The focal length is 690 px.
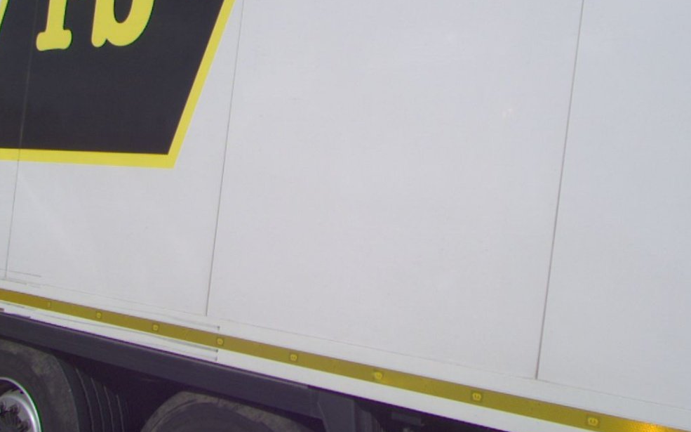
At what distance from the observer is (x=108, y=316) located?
271cm

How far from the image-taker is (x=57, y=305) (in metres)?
2.94

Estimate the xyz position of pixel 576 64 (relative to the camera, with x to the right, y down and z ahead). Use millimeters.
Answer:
(639, -398, 2002)

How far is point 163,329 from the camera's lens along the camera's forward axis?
3065mm

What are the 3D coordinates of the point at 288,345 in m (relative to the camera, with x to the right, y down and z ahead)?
(-0.20, 0.43, 2.32)

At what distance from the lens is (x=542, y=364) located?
1.94m

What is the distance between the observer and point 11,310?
329 centimetres

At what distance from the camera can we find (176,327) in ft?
8.25

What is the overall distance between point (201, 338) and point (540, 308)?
1164mm

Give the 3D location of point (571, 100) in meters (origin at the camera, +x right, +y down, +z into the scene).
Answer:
(0.63, -0.31, 2.02)

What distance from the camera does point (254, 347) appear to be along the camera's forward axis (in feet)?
8.31

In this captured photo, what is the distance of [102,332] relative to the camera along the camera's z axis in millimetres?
3057

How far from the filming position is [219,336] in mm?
2438
